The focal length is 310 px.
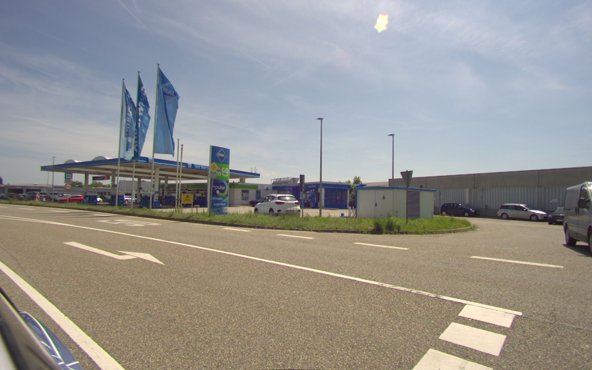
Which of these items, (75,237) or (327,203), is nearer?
(75,237)

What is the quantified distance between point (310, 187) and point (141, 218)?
1213 inches

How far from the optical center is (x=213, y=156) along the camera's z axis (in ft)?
53.8

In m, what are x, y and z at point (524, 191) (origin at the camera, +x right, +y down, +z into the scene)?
(22.91, 0.76, 30.30)

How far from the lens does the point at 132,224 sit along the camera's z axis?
47.7 ft

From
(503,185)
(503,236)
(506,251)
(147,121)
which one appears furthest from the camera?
(503,185)

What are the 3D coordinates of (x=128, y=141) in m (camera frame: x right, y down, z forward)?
(-12.43, -3.13, 23.46)

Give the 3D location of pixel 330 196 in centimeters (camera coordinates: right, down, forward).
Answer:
(577, 177, 4527)

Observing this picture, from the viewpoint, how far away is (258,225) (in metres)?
13.1

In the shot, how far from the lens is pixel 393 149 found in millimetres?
23028

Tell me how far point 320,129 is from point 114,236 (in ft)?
42.3

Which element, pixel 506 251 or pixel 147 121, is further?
pixel 147 121

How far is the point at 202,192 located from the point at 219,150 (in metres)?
42.6

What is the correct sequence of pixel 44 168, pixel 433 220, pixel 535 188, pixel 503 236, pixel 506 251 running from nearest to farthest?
pixel 506 251 < pixel 503 236 < pixel 433 220 < pixel 535 188 < pixel 44 168

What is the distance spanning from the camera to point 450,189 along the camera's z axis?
36565mm

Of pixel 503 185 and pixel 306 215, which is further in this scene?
pixel 503 185

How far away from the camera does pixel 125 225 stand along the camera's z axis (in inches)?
548

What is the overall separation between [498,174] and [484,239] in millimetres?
25195

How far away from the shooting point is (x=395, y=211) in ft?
53.7

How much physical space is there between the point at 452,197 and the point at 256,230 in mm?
31458

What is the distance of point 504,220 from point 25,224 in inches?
1410

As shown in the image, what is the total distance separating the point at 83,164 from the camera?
4015 centimetres

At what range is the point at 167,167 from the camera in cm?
3711
